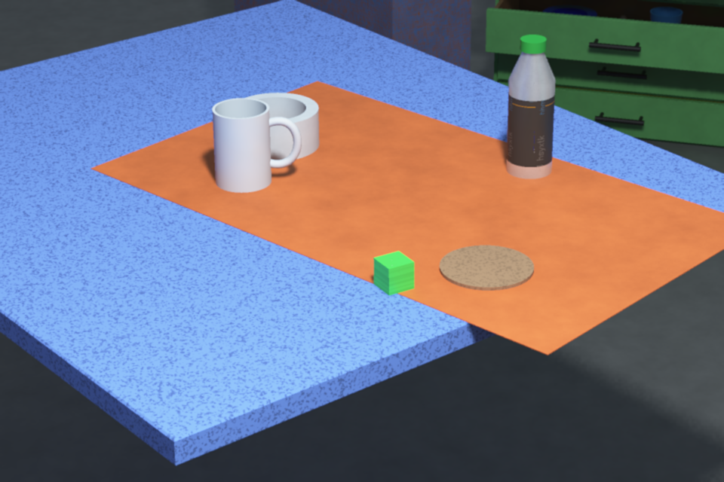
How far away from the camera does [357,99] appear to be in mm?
2400

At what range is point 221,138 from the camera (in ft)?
6.93

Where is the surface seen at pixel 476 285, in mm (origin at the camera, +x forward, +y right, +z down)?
(1907, 119, 46)

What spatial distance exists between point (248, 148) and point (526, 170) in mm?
328

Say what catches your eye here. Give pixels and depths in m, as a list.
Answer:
- mug (247, 144): 2.108 m
- coaster (486, 267): 1.943 m

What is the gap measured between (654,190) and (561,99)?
185.0 cm

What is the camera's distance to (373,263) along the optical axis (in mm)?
1908

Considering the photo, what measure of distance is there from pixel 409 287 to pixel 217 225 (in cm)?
26.7

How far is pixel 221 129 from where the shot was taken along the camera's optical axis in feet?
6.91

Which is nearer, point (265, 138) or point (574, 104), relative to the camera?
point (265, 138)

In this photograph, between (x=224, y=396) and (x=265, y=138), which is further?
(x=265, y=138)

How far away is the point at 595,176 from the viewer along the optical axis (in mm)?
2166

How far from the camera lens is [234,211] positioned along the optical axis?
6.846 ft

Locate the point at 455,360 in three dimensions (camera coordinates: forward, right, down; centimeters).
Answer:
(309.3, 15.7, 20.2)

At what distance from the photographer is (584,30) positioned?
3.75m

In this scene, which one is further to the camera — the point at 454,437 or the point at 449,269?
the point at 454,437

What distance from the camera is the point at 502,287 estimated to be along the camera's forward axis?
1.90 metres

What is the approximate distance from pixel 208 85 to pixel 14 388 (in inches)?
32.05
